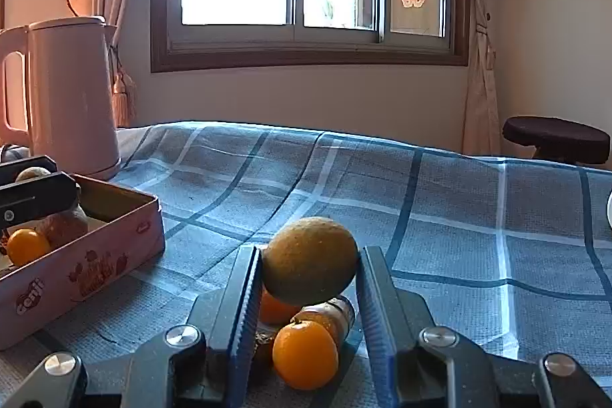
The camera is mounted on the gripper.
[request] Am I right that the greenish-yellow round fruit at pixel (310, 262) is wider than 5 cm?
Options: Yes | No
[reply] No
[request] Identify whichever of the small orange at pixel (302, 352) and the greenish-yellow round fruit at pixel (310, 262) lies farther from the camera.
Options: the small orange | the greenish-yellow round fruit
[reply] the small orange
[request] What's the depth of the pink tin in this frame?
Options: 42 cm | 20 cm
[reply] 20 cm
